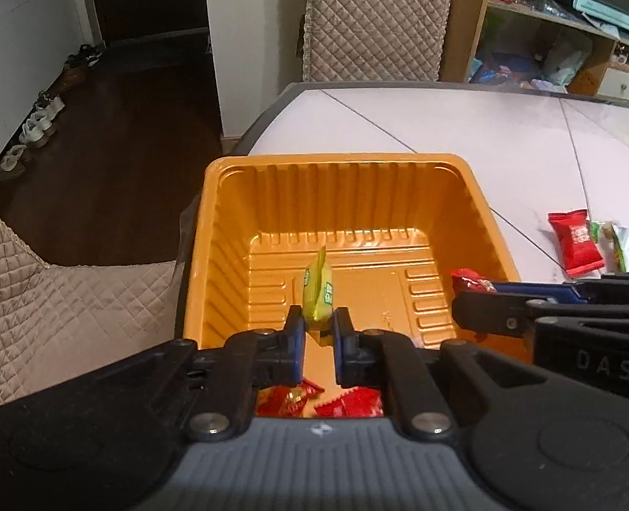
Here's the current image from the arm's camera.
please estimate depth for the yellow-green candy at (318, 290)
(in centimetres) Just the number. 14.6
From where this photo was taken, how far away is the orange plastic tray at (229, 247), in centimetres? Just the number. 27.8
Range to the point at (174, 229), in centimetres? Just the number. 127.6
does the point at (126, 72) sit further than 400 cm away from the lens no
